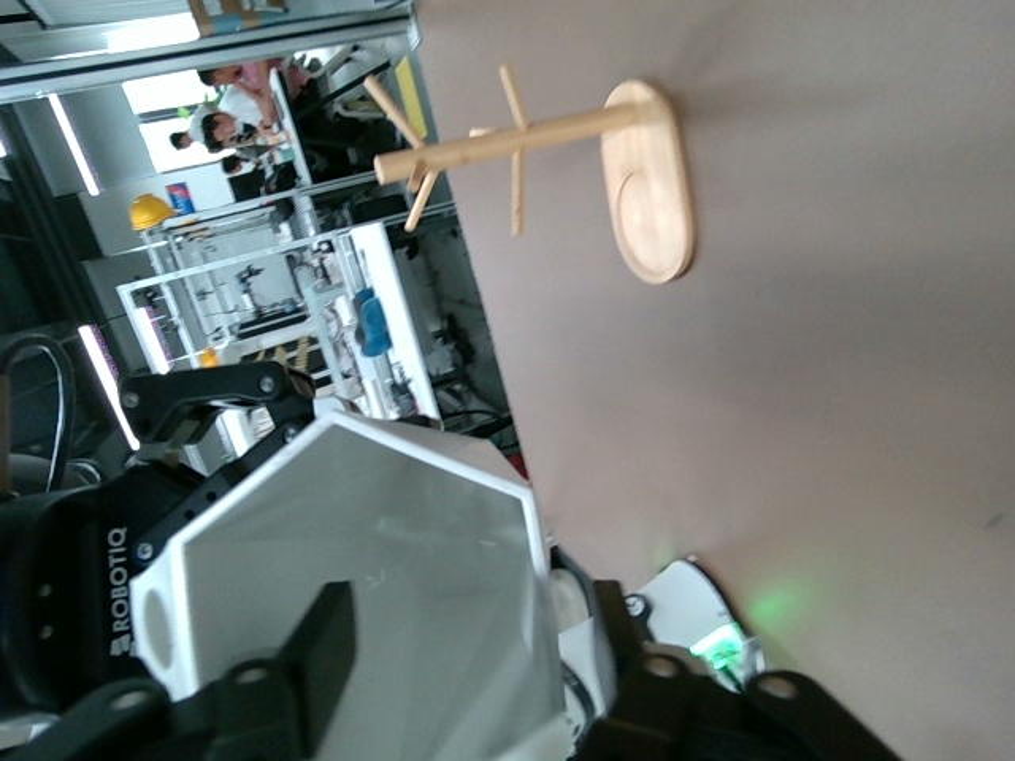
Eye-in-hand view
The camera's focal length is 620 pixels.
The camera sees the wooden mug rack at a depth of 675 millimetres.
